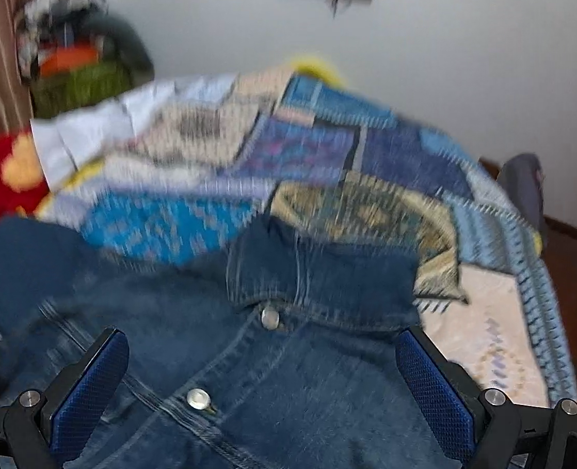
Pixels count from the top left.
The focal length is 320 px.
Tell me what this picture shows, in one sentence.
A gripper with two blue-padded fingers faces a dark blue denim garment with a collar and metal buttons, with a patchwork fabric of many colours and a pale wall behind it.
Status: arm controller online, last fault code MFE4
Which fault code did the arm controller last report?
The last fault code reported was MFE4.
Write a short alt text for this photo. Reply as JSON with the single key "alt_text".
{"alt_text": "A blue denim garment with round metal buttons lying in front of a patchwork cover, seen between two gripper fingers"}
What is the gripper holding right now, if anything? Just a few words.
Nothing that can be seen
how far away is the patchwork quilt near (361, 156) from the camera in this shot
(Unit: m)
0.487 m
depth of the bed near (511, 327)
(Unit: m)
0.277 m
